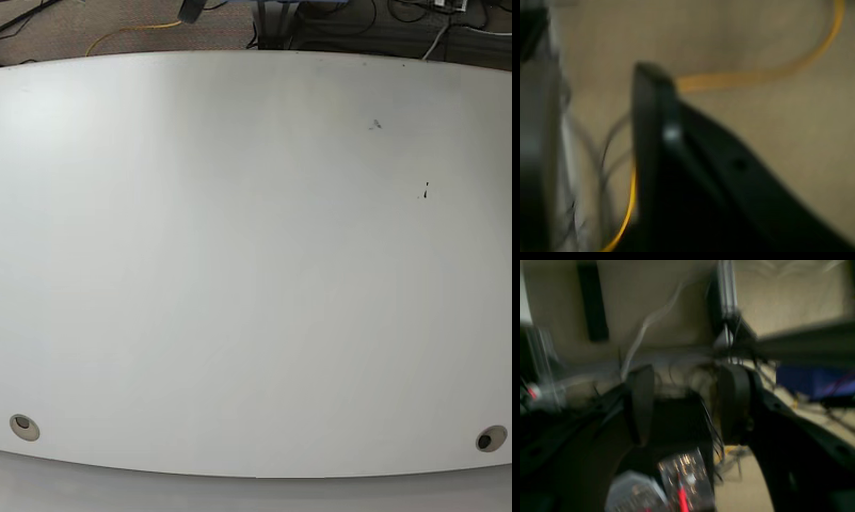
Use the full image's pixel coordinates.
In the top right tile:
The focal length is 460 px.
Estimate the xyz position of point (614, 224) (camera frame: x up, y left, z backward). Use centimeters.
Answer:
(-19.1, 14.4, -88.2)

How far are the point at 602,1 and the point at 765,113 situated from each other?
359mm

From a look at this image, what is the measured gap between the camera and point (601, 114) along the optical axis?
0.862 meters

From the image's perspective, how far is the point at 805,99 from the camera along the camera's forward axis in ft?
2.826

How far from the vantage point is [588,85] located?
2.807 feet

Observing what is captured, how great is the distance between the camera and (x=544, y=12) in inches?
31.59

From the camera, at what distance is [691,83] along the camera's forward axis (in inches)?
33.74

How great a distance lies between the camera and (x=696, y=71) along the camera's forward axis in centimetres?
85.5

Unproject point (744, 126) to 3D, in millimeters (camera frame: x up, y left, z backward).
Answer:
(0, -95, -866)

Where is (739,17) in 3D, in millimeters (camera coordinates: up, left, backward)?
(191, -86, -845)

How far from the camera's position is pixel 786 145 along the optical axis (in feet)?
2.852

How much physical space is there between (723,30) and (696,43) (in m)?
0.051

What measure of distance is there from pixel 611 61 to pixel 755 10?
26.9 cm

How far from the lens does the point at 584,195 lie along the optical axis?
875 millimetres

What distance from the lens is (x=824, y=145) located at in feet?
2.851

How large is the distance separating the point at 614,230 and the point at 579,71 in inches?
12.34
